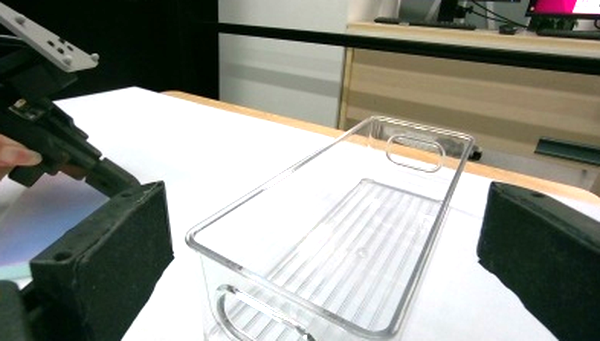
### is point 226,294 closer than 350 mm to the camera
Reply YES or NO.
YES.

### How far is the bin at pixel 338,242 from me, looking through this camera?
About 267 mm.

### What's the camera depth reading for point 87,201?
About 298 mm.

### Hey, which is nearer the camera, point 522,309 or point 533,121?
Point 522,309.

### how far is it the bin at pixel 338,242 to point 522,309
About 129 mm.

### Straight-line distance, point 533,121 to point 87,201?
About 1417 mm.

